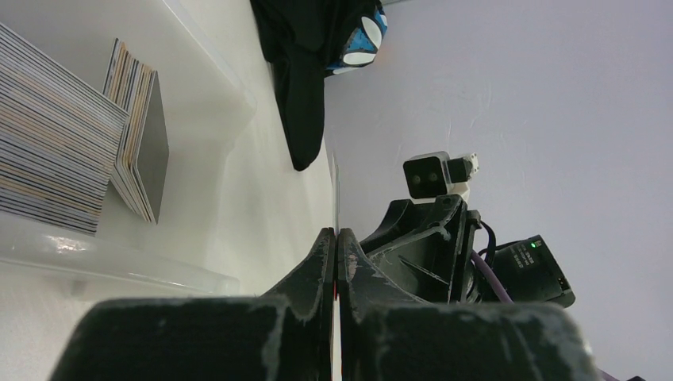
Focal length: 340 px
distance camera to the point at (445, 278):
256 millimetres.
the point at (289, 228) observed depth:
445 millimetres.
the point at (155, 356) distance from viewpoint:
30 millimetres.
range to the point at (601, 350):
688 millimetres.
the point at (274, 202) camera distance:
409 millimetres.
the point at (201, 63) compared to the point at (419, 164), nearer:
The point at (201, 63).
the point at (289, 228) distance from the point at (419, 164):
196 millimetres.
